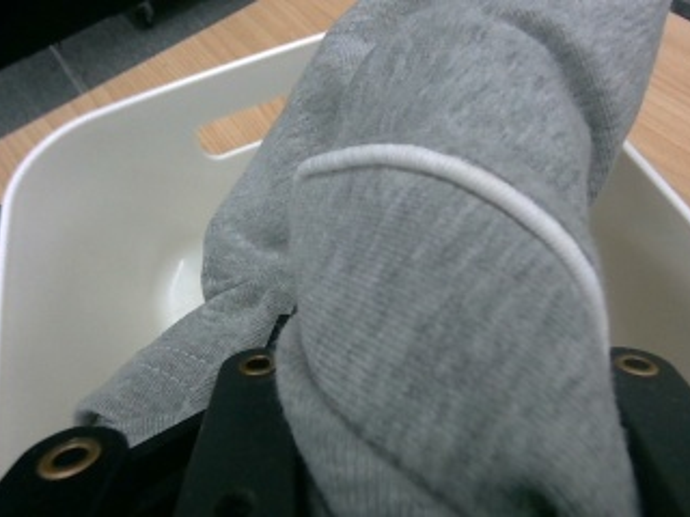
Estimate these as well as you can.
**How distant is the spot at (57, 201) from the spot at (686, 337), in metres?**
0.231

**Could you estimate how far the spot at (16, 100) is from the camera, in metres?**
1.219

**The spot at (468, 397) is less than 0.03 m from camera, true? (Y/N)**
N

**Distance of the spot at (65, 147) relative to the spot at (102, 37), in metres?**
1.350

**Any idea how far the spot at (468, 397) is from the spot at (16, 100), in metres?**
1.484

